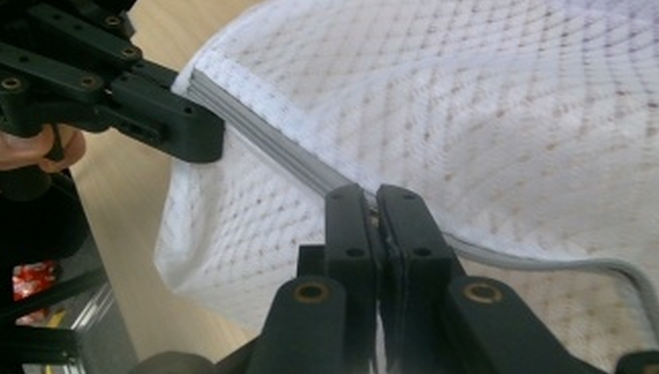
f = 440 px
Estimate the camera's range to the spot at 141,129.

15.3 centimeters

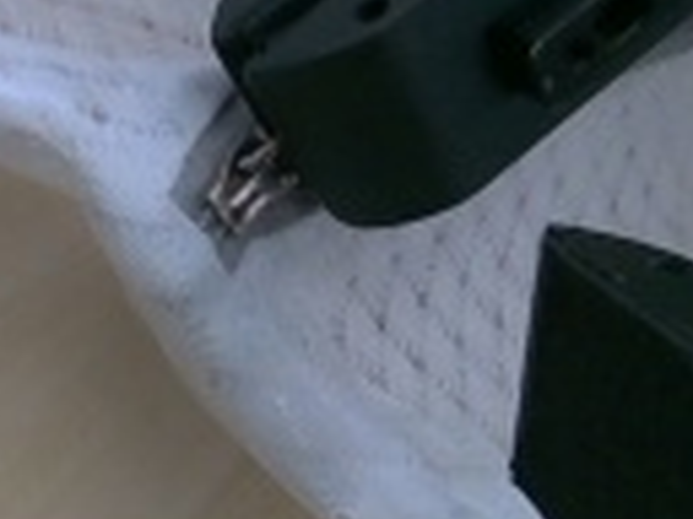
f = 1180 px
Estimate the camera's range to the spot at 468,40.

10.3 centimeters

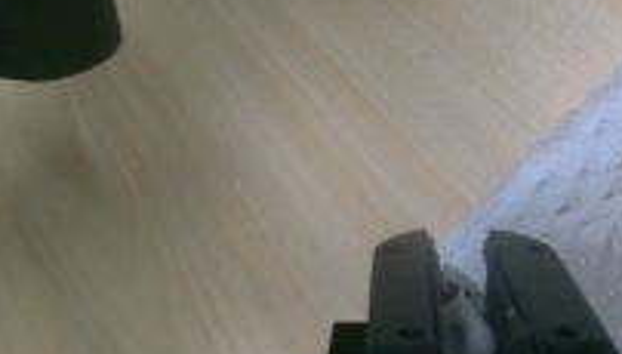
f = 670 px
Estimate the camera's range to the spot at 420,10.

14.9 centimeters

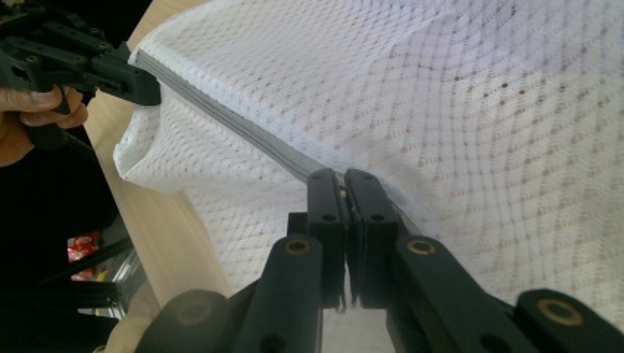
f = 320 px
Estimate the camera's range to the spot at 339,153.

12.1 centimeters

